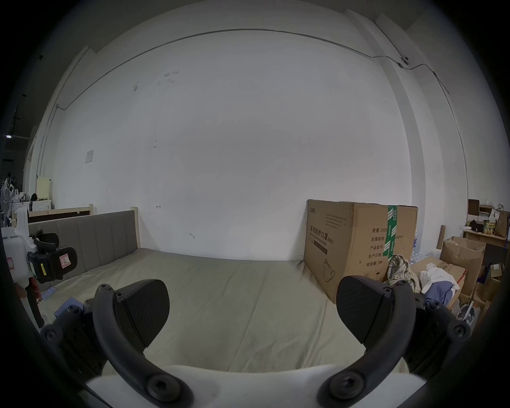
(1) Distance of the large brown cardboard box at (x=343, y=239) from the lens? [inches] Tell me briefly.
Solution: That's 23.9 inches.
